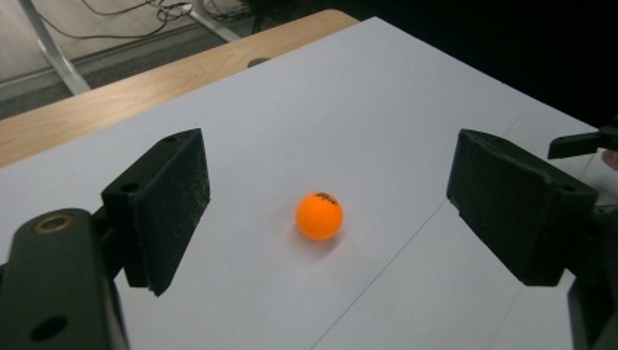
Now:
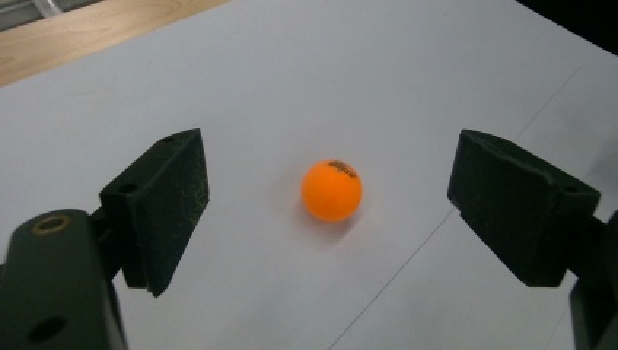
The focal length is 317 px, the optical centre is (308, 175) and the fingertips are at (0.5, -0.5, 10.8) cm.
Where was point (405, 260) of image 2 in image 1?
[381, 269]
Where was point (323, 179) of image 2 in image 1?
[311, 206]
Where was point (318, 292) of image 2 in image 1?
[309, 296]
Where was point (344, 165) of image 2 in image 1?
[328, 195]
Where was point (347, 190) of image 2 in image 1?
[330, 213]
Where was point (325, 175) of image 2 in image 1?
[313, 203]
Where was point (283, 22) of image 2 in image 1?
[281, 88]
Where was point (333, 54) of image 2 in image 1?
[321, 112]
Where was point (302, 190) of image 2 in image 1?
[296, 217]
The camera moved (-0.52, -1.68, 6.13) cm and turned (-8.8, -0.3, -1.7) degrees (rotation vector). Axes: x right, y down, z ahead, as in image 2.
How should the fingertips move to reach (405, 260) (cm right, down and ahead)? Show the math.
In image 1: (381, 269)
Lens distortion: small
Without the rotation = (381, 269) rotated by (8.8, 0.3, 1.7) degrees = (378, 220)
Shift in y = 220 - 260 = -40 px
Pixels from centre = 220 - 175 = 45 px
Depth = (focal length * move down - pixels from centre * move ahead) / shift = (317 * (-1.68) - 45 * 6.13) / (-40) = (-532.56 - 275.85) / (-40) = -808.41 / (-40) = 20.2 cm
Right of the camera = (x - centre x) * depth / focal length = (405 - 308) * 20.2 / 317 = 6.2 cm
Down from the camera = (y - centre y) * depth / focal length = (260 - 175) * 20.2 / 317 = 5.4 cm
Offset = (right, down, depth) - fingertips = (6.2, 5.4, 20.2) - (0.5, -0.5, 10.8) = (5.7, 5.9, 9.4) cm
Would closing now pinch that exact spot? no
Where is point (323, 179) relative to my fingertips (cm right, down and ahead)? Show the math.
In image 1: (311, 206)
Lens distortion: small
Without the rotation = (311, 206) rotated by (8.8, 0.3, 1.7) degrees = (312, 157)
Shift in y = 157 - 179 = -22 px
Pixels from centre = 157 - 175 = -18 px
Depth = (focal length * move down - pixels from centre * move ahead) / shift = (317 * (-1.68) - (-18) * 6.13) / (-22) = (-532.56 - (-110.34)) / (-22) = -422.22 / (-22) = 19.2 cm
Right of the camera = (x - centre x) * depth / focal length = (323 - 308) * 19.2 / 317 = 0.9 cm
Down from the camera = (y - centre y) * depth / focal length = (179 - 175) * 19.2 / 317 = 0.2 cm
Offset = (right, down, depth) - fingertips = (0.9, 0.2, 19.2) - (0.5, -0.5, 10.8) = (0.4, 0.7, 8.4) cm
Would closing now pinch that exact spot? no
